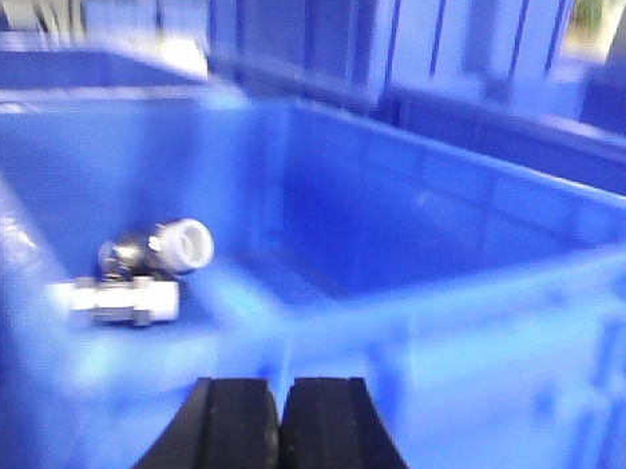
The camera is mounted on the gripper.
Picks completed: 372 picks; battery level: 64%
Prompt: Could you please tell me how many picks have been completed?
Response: 372 picks

Prompt: Estimate how far from the lens the blue box located at (484, 345) is.
Response: approx. 26.8 cm

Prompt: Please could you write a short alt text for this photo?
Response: Blue plastic bins seen from a gripper's camera, with small white and metallic parts inside on the left.

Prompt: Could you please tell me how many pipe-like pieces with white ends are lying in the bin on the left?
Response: Two pieces

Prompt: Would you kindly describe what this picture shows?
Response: A black gripper is in front of blue plastic bins, with a couple of white and metallic pipe-like pieces lying in the left part and the section to the right looking empty.

